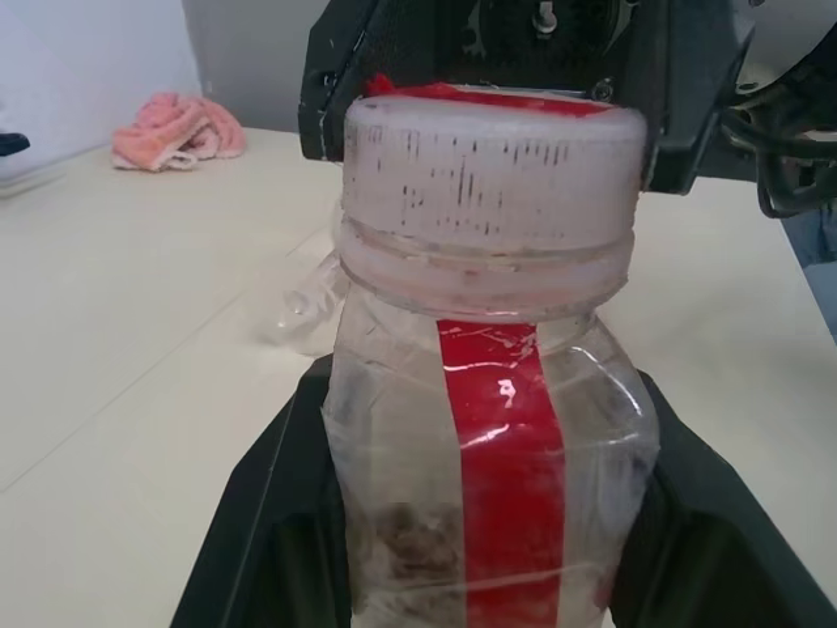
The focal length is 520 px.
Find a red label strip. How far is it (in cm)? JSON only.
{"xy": [502, 471], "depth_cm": 5.7}
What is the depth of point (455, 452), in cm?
5.7
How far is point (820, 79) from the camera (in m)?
0.17
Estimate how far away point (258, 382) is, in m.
0.30
